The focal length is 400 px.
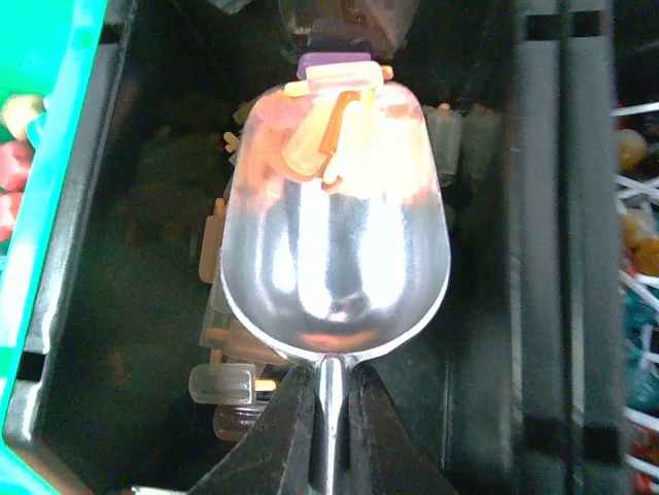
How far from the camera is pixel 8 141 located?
0.621 ft

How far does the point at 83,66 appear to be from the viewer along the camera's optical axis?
0.11 metres

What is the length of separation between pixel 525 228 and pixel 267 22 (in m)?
0.12

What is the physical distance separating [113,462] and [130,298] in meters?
0.05

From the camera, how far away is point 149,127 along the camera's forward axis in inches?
4.96

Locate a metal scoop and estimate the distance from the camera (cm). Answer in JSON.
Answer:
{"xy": [335, 258], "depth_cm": 10.9}

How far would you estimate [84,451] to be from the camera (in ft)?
0.34

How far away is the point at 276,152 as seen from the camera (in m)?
0.12

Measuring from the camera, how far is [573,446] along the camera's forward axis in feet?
0.25

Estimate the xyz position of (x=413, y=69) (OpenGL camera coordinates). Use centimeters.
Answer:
(3.2, 6.9, -15.7)

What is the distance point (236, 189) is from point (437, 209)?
0.179ft

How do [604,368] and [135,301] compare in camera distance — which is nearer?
[604,368]

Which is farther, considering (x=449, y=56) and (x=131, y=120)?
(x=449, y=56)

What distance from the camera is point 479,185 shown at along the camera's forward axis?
0.12 metres

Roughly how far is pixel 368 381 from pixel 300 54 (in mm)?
130

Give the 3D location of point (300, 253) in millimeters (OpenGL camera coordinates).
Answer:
(-8, -2, -109)

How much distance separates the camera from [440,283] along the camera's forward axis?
0.10 m

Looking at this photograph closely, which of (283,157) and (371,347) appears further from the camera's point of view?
(283,157)
